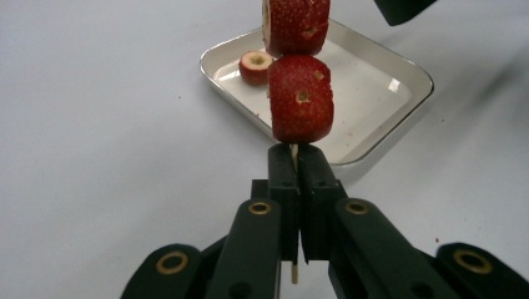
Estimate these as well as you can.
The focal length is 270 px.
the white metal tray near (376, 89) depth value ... 232mm
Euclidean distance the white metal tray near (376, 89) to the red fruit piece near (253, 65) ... 107mm
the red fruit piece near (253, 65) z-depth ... 210mm
